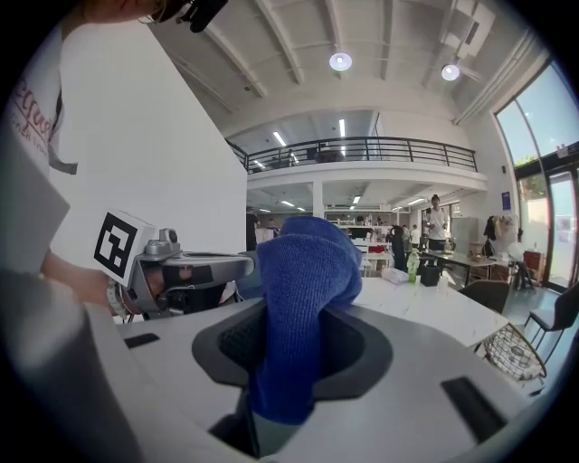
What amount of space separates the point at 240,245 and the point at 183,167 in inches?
51.52

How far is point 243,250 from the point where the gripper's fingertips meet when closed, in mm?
2166

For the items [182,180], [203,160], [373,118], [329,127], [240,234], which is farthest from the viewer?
[329,127]

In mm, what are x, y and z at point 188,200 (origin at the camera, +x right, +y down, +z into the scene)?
(-1036, -311, 1158)

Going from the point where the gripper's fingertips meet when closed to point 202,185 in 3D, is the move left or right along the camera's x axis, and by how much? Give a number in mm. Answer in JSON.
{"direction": "left", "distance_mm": 988}

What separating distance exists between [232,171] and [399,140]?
4.31 metres

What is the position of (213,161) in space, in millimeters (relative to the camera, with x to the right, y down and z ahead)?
(-965, -853, 1422)

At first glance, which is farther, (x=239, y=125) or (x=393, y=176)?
(x=239, y=125)

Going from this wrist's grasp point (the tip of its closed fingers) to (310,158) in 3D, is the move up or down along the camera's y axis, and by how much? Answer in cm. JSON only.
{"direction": "up", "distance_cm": 243.3}

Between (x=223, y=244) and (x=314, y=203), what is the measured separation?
2.56 meters

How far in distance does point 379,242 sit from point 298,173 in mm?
2801

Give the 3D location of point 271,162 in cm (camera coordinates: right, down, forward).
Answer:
(-70.2, -238.3, 438.7)

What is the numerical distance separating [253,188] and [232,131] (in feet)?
9.70

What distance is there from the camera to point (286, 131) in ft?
18.30

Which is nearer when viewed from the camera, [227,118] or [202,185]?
[202,185]

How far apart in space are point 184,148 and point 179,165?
7.87 inches

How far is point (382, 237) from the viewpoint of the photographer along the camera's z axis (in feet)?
10.77

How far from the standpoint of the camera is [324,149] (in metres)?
3.73

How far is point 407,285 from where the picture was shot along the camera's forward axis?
2.128ft

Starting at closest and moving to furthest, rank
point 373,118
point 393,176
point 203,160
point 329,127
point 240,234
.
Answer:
point 203,160 < point 240,234 < point 393,176 < point 373,118 < point 329,127

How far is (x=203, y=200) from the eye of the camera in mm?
1337

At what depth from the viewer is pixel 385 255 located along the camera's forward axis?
3231 millimetres

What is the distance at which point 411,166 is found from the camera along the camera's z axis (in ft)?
8.35

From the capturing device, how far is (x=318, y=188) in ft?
11.34

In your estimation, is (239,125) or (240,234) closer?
(240,234)

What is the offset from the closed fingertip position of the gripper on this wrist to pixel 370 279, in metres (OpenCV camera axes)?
(0.522, 0.267, 0.693)

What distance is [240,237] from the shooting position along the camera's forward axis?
6.620 feet
